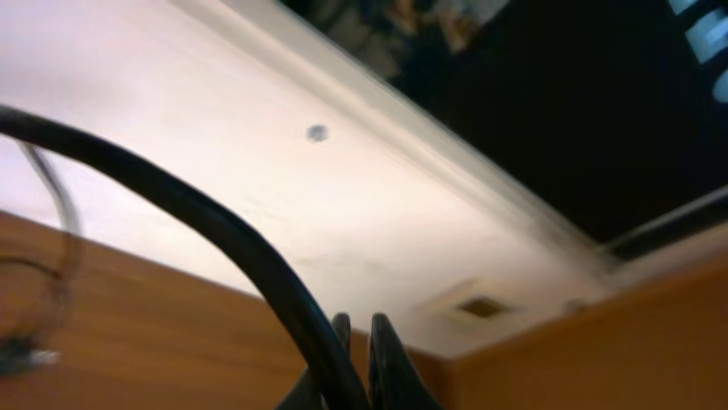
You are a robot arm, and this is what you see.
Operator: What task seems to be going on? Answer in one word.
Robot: Unclear
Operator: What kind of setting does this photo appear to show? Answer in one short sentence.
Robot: It appears to be an indoor space with a pale surface, brown areas and a dark window-like area, seen at a tilt.
Operator: Say how far the spot at pixel (195,103) is from the white wall at (340,195). In centimeters, please.
Robot: approximately 17.7 centimetres
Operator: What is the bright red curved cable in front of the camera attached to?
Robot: The curved cable-like thing in front of the camera is black, not bright red, and what it attaches to can't be seen.
Operator: From this vantage point, how far off is the spot at pixel (398,375)? In centimeters, please.
Robot: approximately 6.2 centimetres
